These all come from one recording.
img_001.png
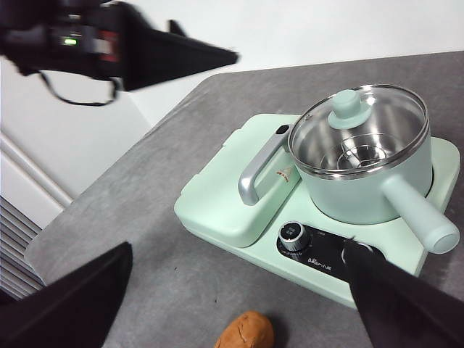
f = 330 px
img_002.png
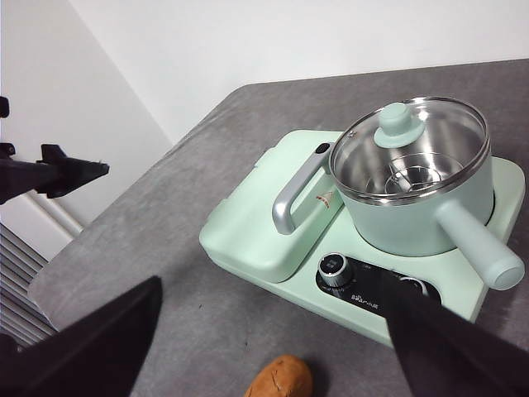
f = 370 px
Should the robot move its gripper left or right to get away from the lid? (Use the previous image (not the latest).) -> left
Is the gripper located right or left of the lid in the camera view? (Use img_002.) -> left
